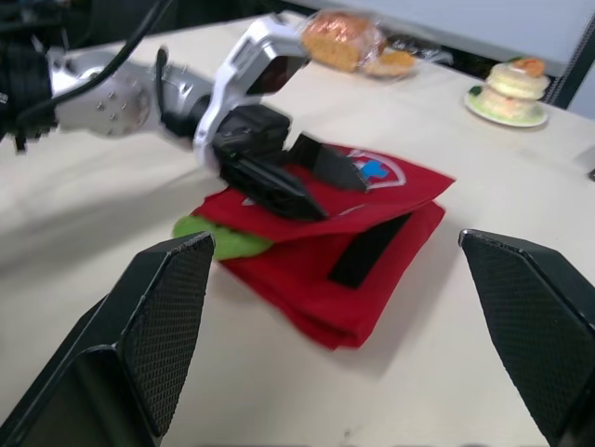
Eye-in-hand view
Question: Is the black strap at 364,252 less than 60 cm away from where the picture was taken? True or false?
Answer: true

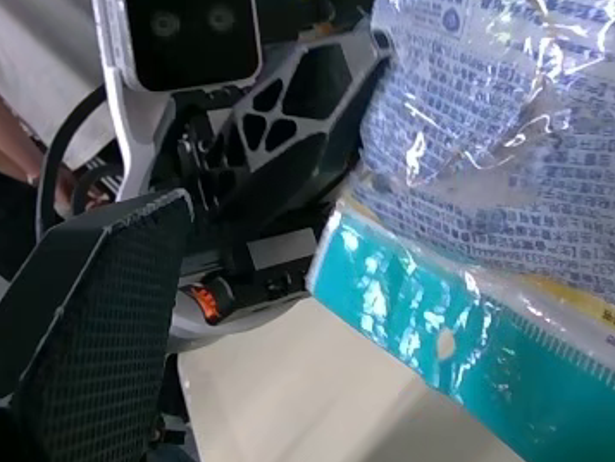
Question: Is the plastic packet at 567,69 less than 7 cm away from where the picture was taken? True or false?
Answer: false

